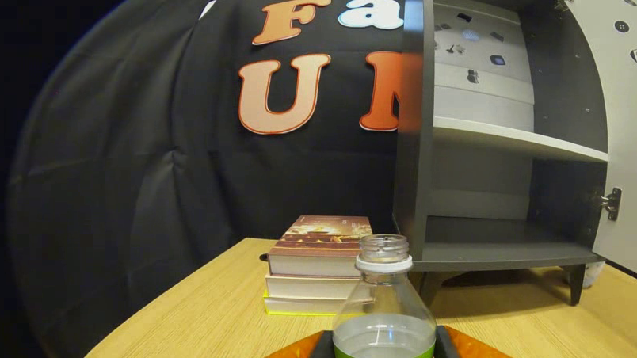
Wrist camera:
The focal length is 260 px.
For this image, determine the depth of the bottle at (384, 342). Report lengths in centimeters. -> ~9.2 centimeters
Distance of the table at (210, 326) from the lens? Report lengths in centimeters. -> ~32.7 centimeters
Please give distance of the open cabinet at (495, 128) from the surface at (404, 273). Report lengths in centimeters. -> ~28.1 centimeters
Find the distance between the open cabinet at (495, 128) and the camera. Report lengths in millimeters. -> ~272 millimeters
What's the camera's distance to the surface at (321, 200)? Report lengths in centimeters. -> ~77.8 centimeters
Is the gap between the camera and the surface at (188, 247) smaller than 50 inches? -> yes
